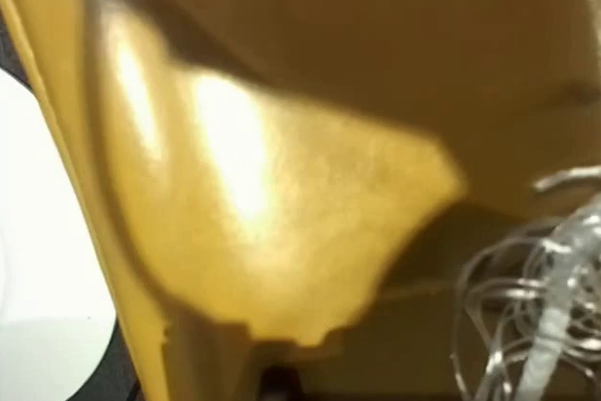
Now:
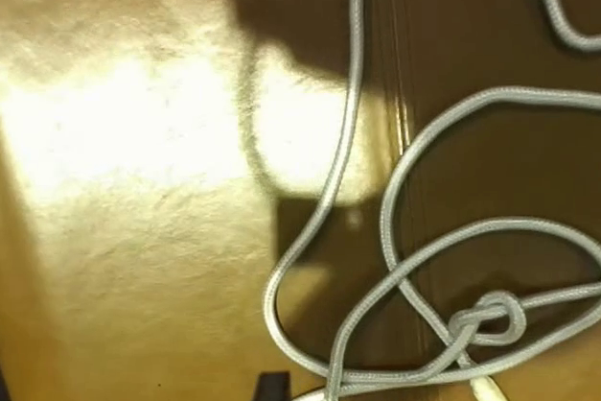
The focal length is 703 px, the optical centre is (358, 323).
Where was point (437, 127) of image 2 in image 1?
out of view
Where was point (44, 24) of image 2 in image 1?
out of view
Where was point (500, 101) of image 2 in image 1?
out of view
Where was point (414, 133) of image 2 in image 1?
out of view
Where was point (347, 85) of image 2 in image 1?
out of view
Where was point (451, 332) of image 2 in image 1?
out of view
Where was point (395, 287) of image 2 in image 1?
out of view
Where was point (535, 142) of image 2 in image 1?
out of view
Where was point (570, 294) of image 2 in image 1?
out of view
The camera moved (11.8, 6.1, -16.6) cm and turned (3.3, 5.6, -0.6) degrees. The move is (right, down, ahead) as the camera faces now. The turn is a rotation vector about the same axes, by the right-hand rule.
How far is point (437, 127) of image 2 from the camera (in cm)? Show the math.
In image 1: out of view, so can't triangulate
Depth ≈ 29.5 cm
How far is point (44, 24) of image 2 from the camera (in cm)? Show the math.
In image 1: out of view, so can't triangulate
Depth ≈ 30.3 cm
